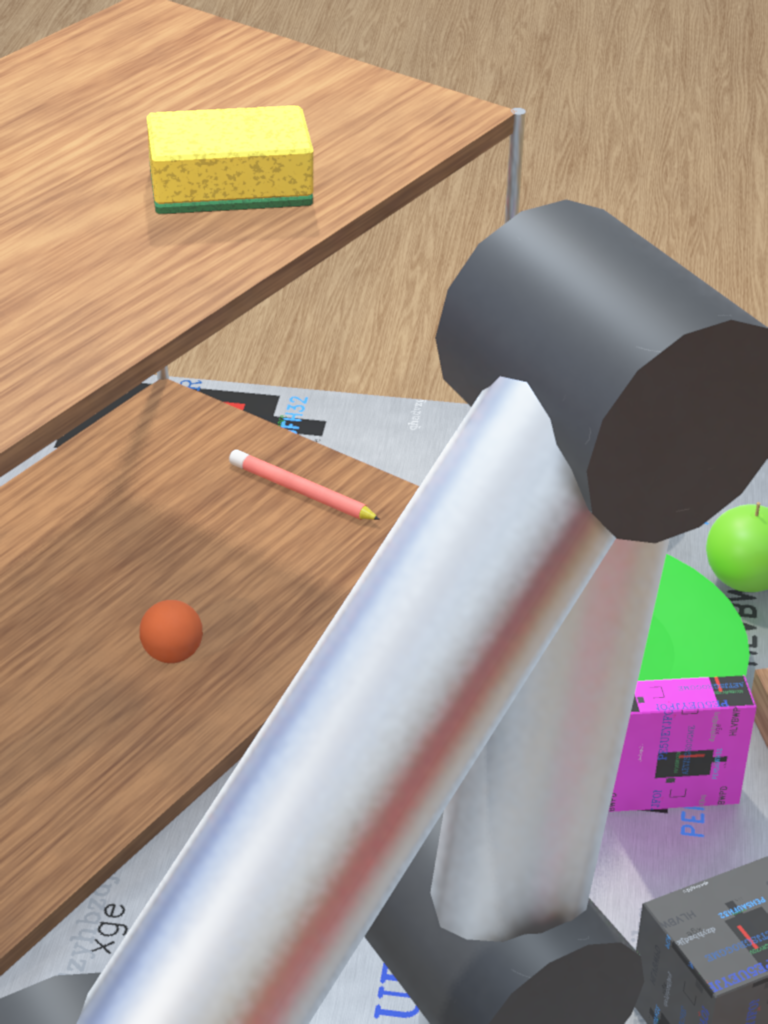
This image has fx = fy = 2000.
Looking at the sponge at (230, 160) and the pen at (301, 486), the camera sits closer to the sponge.
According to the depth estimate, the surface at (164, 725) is 1.22m from the camera.
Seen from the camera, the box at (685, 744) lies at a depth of 1.15m.
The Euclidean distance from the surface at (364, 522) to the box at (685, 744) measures 0.32m.
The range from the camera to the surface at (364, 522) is 1.38m.
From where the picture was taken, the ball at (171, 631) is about 1.24m away.
